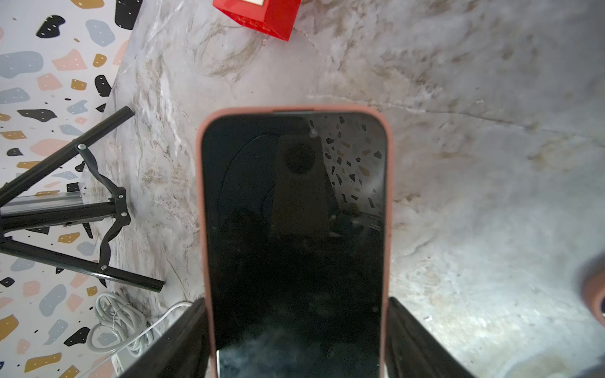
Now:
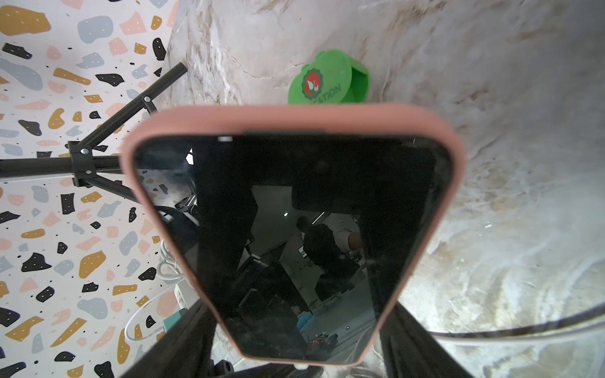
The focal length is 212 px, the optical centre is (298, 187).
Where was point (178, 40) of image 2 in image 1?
[125, 81]
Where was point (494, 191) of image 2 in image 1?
[431, 287]
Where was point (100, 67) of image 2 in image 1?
[24, 102]
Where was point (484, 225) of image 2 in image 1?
[425, 318]
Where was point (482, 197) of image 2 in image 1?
[421, 291]
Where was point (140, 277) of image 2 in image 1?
[67, 342]
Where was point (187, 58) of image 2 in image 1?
[134, 102]
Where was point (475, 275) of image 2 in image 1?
hidden
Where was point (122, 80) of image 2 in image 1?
[54, 116]
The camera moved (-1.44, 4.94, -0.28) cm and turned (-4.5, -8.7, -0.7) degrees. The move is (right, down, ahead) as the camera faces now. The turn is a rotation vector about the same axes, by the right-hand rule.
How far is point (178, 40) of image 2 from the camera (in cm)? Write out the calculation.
In image 1: (125, 81)
Lens distortion: small, but non-square pixels can throw off triangulation
Depth ~ 38.0 cm
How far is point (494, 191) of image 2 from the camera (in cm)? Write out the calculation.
In image 1: (431, 287)
Lens distortion: small, but non-square pixels can throw off triangulation
Depth ~ 13.0 cm
